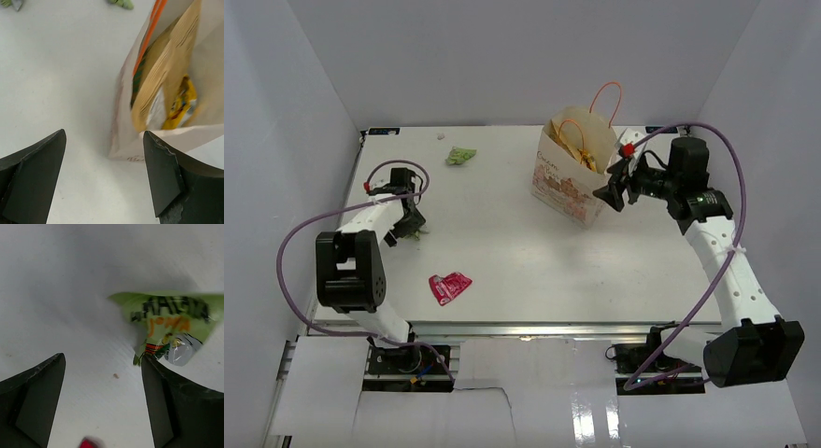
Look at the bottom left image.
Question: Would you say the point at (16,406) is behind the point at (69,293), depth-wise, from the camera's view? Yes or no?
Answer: no

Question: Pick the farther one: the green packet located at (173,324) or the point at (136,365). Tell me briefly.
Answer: Probably the point at (136,365).

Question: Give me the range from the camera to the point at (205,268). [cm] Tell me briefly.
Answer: It's roughly 15.1 cm from the lens.

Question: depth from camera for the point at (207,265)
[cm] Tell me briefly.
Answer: Roughly 15.0 cm from the viewpoint.

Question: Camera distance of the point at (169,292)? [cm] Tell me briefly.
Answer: Roughly 15.2 cm.

